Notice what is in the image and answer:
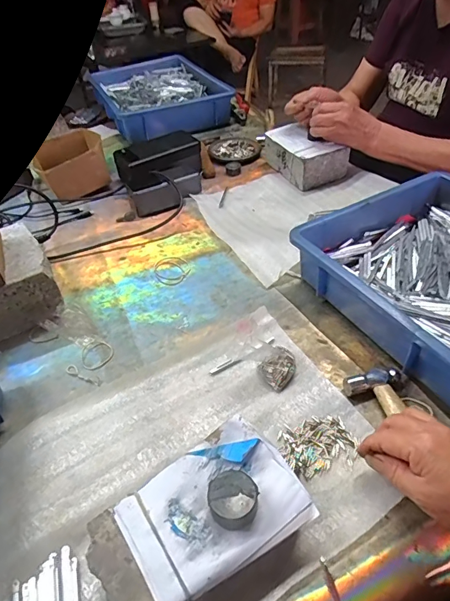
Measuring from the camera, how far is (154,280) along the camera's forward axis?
1.966 ft

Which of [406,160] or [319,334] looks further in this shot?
[406,160]

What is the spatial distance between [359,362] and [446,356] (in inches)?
4.16

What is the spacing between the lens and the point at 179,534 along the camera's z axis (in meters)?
0.32

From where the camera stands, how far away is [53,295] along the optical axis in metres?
0.54

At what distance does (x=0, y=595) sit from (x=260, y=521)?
0.21m

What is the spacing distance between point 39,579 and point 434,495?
31.1cm

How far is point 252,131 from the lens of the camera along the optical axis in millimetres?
950

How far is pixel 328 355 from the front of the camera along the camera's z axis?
0.49 m

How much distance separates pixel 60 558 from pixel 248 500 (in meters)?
0.17

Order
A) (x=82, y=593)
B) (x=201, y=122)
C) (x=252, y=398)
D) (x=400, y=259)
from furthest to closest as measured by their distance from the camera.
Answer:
1. (x=201, y=122)
2. (x=400, y=259)
3. (x=252, y=398)
4. (x=82, y=593)

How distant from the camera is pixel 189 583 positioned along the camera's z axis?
0.972 feet

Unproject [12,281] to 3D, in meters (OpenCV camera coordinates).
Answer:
(-0.253, -0.023, 0.496)

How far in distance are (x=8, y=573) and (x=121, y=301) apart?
1.062ft

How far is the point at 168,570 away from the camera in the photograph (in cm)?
30.2

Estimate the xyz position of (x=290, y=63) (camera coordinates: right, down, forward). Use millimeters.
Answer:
(331, -1188, 2081)

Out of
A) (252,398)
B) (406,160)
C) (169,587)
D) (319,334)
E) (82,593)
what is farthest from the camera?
(406,160)

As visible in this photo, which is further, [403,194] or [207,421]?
[403,194]

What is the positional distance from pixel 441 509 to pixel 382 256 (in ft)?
1.16

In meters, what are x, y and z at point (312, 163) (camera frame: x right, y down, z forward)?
(0.151, -0.236, 0.718)

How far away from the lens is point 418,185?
2.008 ft

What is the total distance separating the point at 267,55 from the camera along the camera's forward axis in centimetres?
208.6

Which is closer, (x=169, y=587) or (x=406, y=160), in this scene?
(x=169, y=587)
